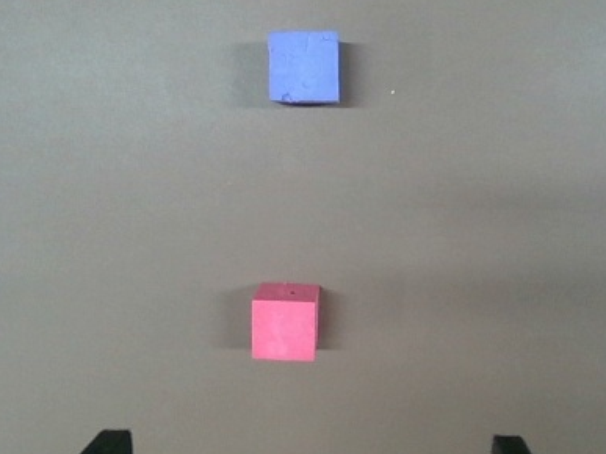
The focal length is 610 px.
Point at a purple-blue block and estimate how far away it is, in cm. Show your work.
Position in the image: (303, 57)
Opposite edges: (303, 32), (303, 102)
Span in pixels = 102 - 32 = 70 px
True span ≈ 6.0 cm
Distance = focal length · true span / span in pixels = 610 · 6.0 / 70 = 52.3 cm
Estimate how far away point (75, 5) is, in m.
0.57
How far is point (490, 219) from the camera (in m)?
0.61
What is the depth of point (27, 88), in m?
0.59
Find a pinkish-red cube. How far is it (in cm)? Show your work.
Position in the image: (285, 307)
Opposite edges: (285, 284), (285, 359)
Span in pixels = 359 - 284 = 75 px
True span ≈ 7.4 cm
Distance = focal length · true span / span in pixels = 610 · 7.4 / 75 = 60.2 cm
